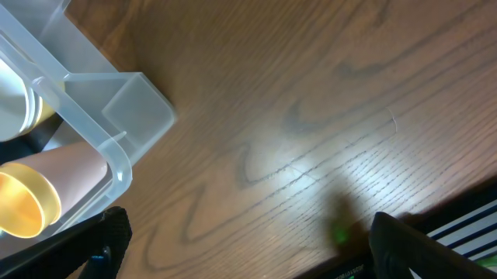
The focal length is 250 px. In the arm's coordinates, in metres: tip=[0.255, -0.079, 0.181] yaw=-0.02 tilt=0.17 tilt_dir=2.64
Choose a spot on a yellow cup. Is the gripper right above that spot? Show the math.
Yellow cup: pixel (29, 201)
Where the gripper would land: (273, 110)
Error right in the picture ≈ -0.213 m
Error up in the picture ≈ -0.066 m
Picture right, in the arm's axes = (cos(yaw), sin(yaw)) = (cos(-0.02), sin(-0.02)) = (1.000, -0.020)
Picture up, in the arm's axes = (-sin(yaw), cos(yaw)) = (0.020, 1.000)
Move = error right × picture right + error up × picture up = -0.213 × (1.000, -0.020) + (-0.066) × (0.020, 1.000) = (-0.214, -0.062) m
Target = tip + move = (0.255, -0.079) + (-0.214, -0.062) = (0.041, -0.141) m
Distance to move = √((-0.214)² + (-0.062)²) = 0.223 m
Lined up (within 0.02 m)? 0.223 ≥ 0.02, so no
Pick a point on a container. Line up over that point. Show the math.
Container: pixel (114, 109)
Where the gripper would land: (273, 110)
Error right in the picture ≈ -0.191 m
Error up in the picture ≈ -0.006 m
Picture right, in the arm's axes = (cos(yaw), sin(yaw)) = (cos(-0.02), sin(-0.02)) = (1.000, -0.020)
Picture up, in the arm's axes = (-sin(yaw), cos(yaw)) = (0.020, 1.000)
Move = error right × picture right + error up × picture up = -0.191 × (1.000, -0.020) + (-0.006) × (0.020, 1.000) = (-0.191, -0.002) m
Target = tip + move = (0.255, -0.079) + (-0.191, -0.002) = (0.064, -0.081) m
Distance to move = √((-0.191)² + (-0.002)²) = 0.191 m
Already lined up (within 0.02 m)? 0.191 ≥ 0.02, so no
